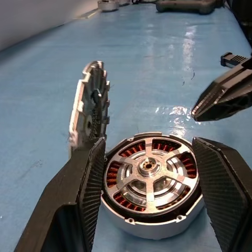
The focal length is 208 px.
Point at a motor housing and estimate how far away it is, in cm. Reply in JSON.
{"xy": [147, 220], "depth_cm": 14.8}
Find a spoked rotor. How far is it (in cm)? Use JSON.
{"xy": [148, 170], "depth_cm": 17.9}
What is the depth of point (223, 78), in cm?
16.5
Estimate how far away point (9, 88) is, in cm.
39.9
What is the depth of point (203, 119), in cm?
16.6
